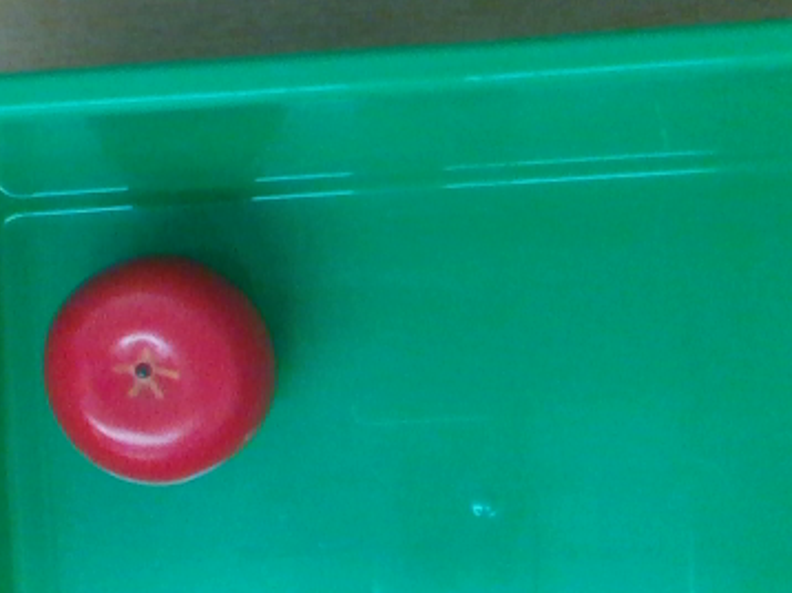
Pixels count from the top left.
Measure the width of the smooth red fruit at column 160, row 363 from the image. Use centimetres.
7.1 centimetres or so.
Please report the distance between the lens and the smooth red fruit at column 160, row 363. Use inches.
The depth is 16.5 inches.
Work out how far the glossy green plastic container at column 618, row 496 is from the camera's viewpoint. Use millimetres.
Roughly 479 millimetres from the viewpoint.
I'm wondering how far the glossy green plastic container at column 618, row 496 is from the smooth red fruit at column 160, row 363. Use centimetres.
Around 17.4 centimetres.
